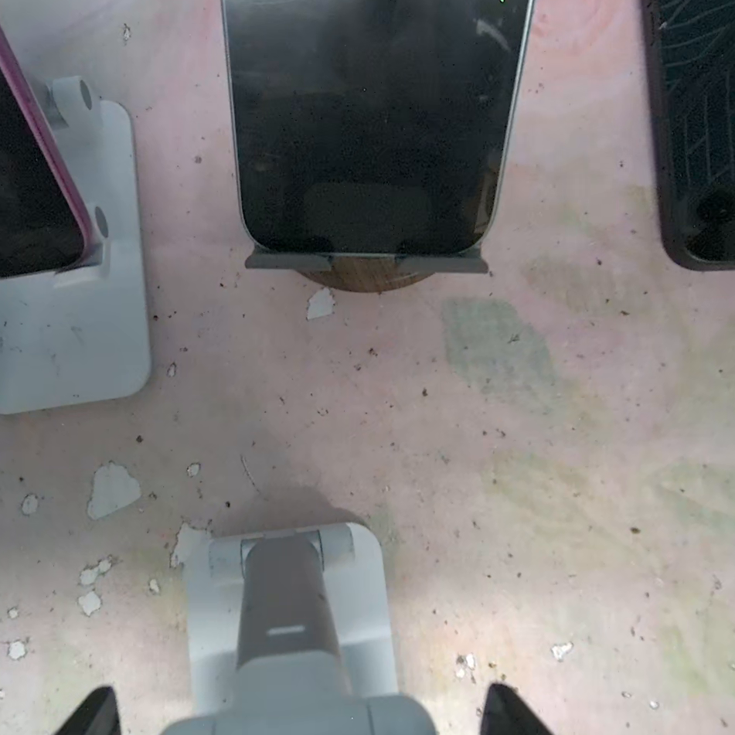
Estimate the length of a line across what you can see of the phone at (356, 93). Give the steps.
Actual size ≈ 6.9 cm
Edge pixels: (226, 93), (518, 93)
Size in pixels = 518 - 226 = 292 px
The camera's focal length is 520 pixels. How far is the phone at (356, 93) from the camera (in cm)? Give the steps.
Depth = focal length * actual size / size in pixels = 520 * 6.9 / 292 = 12.3 cm
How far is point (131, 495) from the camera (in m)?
0.19
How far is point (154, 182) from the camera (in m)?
0.20
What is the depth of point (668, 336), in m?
0.18
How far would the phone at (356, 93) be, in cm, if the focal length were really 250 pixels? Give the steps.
Depth = focal length * actual size / size in pixels = 250 * 6.9 / 292 = 5.9 cm
